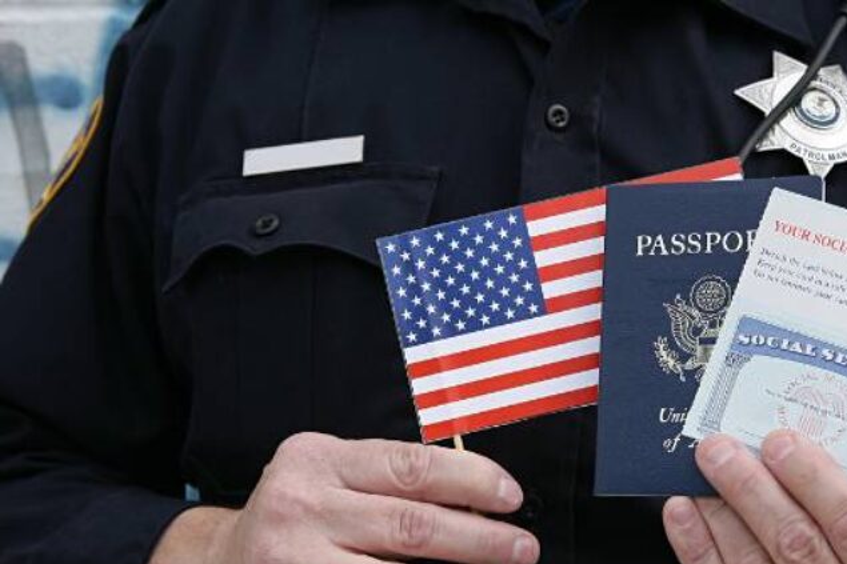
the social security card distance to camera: 87.4 cm
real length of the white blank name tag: 5.6 cm
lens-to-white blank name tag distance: 100.4 cm
